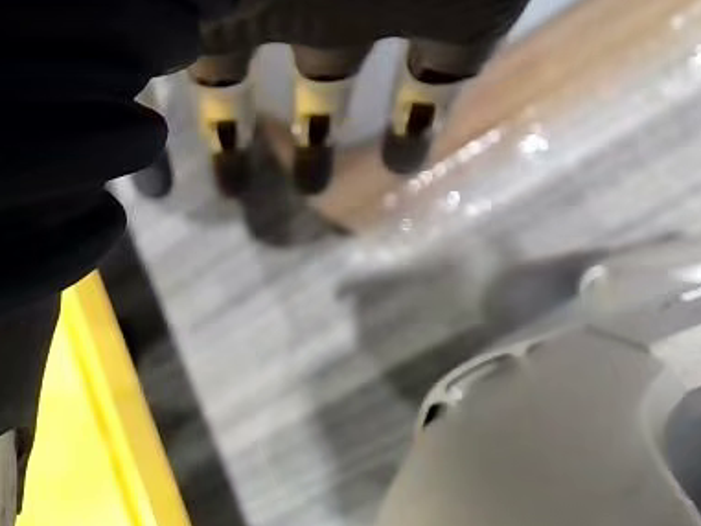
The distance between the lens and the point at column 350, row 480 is sixty-one centimetres.
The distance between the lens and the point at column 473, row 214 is fifty-nine centimetres.
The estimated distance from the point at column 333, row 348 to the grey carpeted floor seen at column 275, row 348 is seven centimetres.
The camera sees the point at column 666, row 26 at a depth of fifty-four centimetres.
